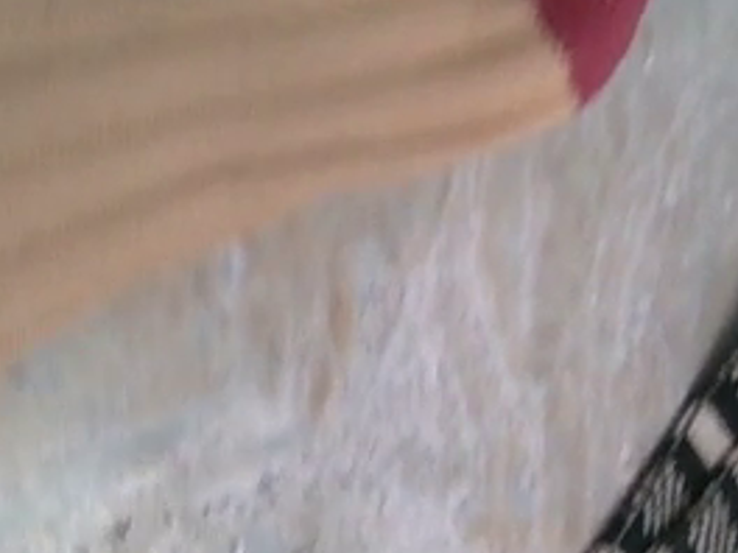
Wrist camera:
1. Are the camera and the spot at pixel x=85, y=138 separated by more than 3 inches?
Yep.
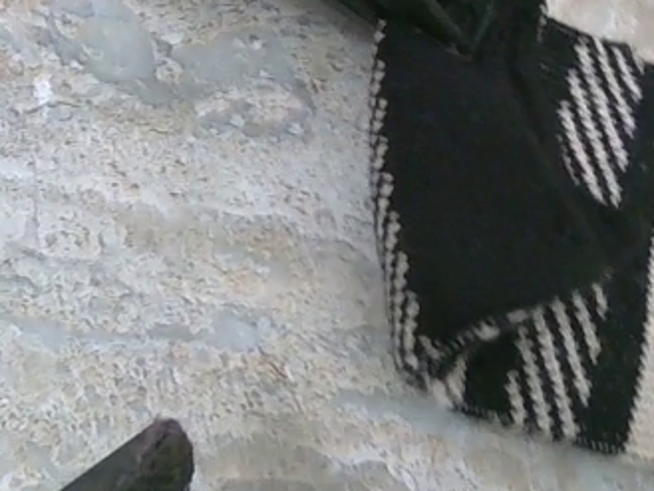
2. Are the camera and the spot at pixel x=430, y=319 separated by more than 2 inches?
Yep.
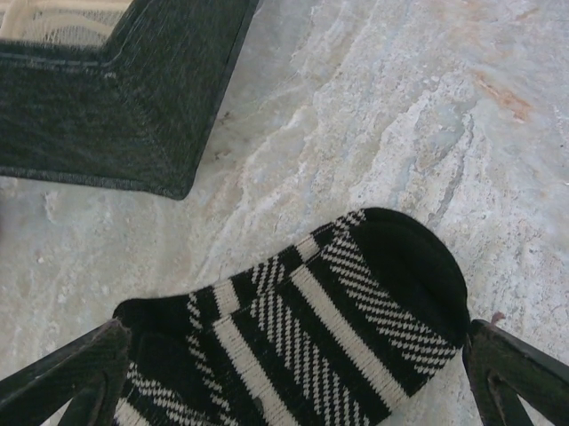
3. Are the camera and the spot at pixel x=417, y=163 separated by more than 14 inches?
Nope.
